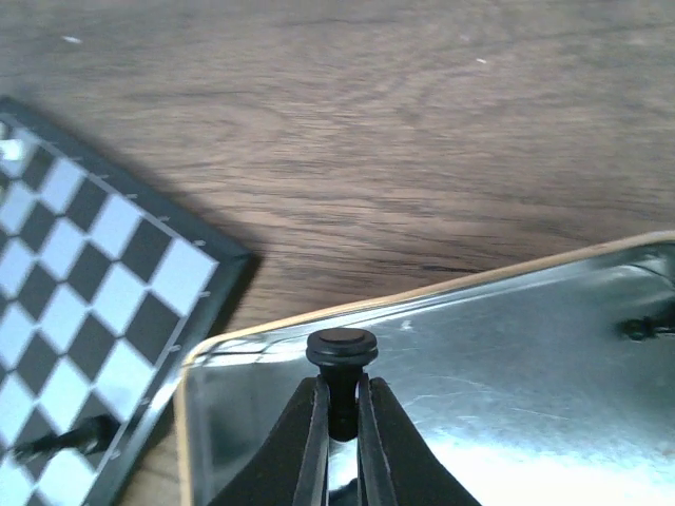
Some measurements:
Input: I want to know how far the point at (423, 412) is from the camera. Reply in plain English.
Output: Maybe 17.1 centimetres.
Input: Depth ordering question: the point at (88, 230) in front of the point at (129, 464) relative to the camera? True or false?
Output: false
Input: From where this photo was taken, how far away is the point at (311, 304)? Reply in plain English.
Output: About 20.4 centimetres.
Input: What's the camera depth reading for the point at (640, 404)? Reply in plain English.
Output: 14.4 centimetres.
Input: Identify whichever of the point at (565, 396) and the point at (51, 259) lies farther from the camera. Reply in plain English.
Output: I think the point at (51, 259).
